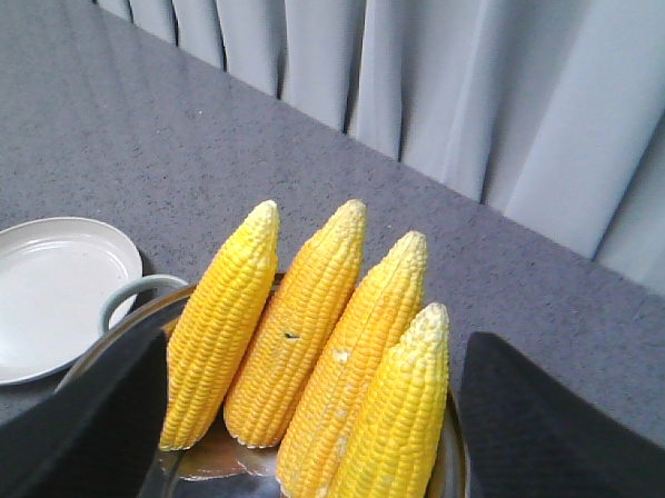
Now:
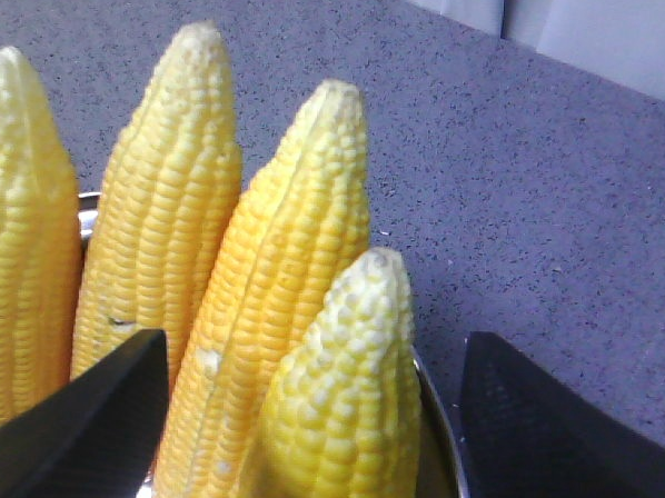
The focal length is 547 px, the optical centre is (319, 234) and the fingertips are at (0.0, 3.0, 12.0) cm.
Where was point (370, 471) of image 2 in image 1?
[429, 393]
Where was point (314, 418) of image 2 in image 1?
[408, 368]
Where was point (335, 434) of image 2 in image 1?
[417, 376]
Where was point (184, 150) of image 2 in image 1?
[342, 254]
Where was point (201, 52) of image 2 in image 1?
[357, 212]
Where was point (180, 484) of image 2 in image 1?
[314, 426]
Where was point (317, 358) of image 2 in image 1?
[409, 344]
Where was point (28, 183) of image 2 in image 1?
[266, 261]
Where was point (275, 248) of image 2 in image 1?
[383, 302]
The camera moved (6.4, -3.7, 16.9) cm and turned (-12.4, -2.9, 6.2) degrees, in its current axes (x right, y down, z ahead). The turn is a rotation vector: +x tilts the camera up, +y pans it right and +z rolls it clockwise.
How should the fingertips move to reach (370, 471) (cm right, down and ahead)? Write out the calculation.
Same point in image 1: (429, 393)
Lens distortion: small
Corrected for the turn = (429, 393) rotated by (12.4, 2.9, -6.2) degrees = (464, 258)
Disparity in y = 258 - 471 = -213 px
Pixels from centre = 258 - 234 = 24 px
Depth = (focal length * move down - pixels from centre * move ahead) / disparity = (547 * (-3.7) - 24 * 16.9) / (-213) = (-2023.9 - 405.6) / (-213) = -2429.5 / (-213) = 11.4 cm
Right of the camera = (x - centre x) * depth / focal length = (370 - 319) * 11.4 / 547 = 1.1 cm
Down from the camera = (y - centre y) * depth / focal length = (471 - 234) * 11.4 / 547 = 4.9 cm
From the fingertips = (right, down, depth) - fingertips = (1.1, 4.9, 11.4) - (0.0, 3.0, 12.0) = (1.1, 1.9, -0.6) cm
If I closed now, would that point be between the fingertips? maybe
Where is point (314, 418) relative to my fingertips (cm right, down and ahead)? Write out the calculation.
Same point in image 1: (408, 368)
Lens distortion: small
Corrected for the turn = (408, 368) rotated by (12.4, 2.9, -6.2) degrees = (441, 236)
Disparity in y = 236 - 418 = -182 px
Pixels from centre = 236 - 234 = 2 px
Depth = (focal length * move down - pixels from centre * move ahead) / disparity = (547 * (-3.7) - 2 * 16.9) / (-182) = (-2023.9 - 33.8) / (-182) = -2057.7 / (-182) = 11.3 cm
Right of the camera = (x - centre x) * depth / focal length = (314 - 319) * 11.3 / 547 = -0.1 cm
Down from the camera = (y - centre y) * depth / focal length = (418 - 234) * 11.3 / 547 = 3.8 cm
From the fingertips = (right, down, depth) - fingertips = (-0.1, 3.8, 11.3) - (0.0, 3.0, 12.0) = (-0.1, 0.8, -0.7) cm
If I closed now, would that point be between the fingertips? yes
